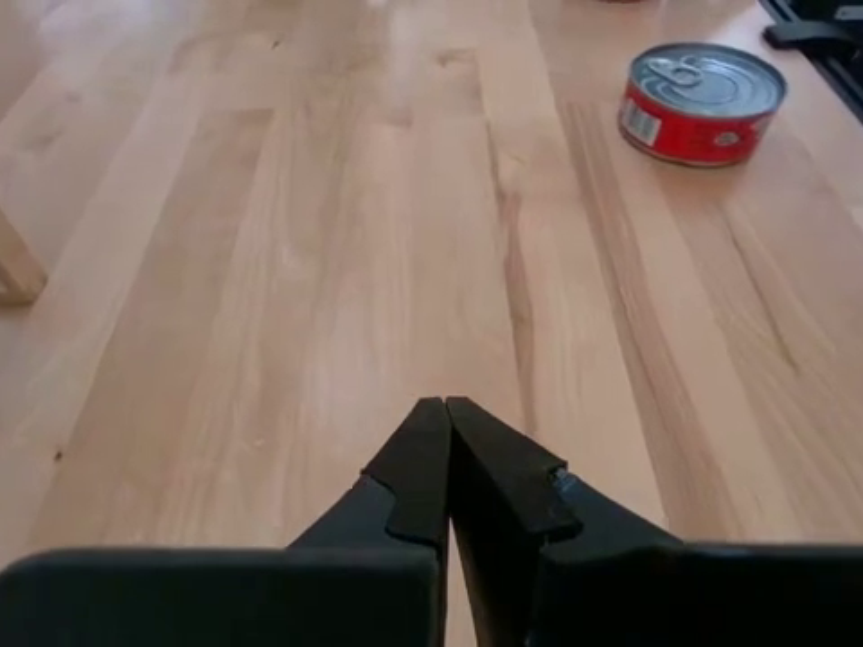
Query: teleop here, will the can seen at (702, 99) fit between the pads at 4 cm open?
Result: No
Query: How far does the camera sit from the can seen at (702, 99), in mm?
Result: 325
